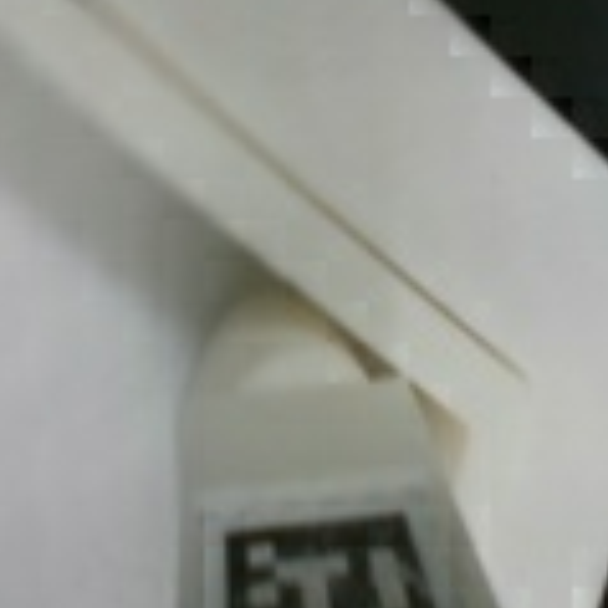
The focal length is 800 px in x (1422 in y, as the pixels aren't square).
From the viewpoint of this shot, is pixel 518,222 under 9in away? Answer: yes
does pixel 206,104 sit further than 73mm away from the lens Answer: yes
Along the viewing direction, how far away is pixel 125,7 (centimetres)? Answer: Looks like 9.9cm.
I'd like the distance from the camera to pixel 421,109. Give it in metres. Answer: It's about 0.107m away.
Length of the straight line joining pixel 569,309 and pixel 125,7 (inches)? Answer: ~2.5in
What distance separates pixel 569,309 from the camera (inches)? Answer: Depth: 4.5in.
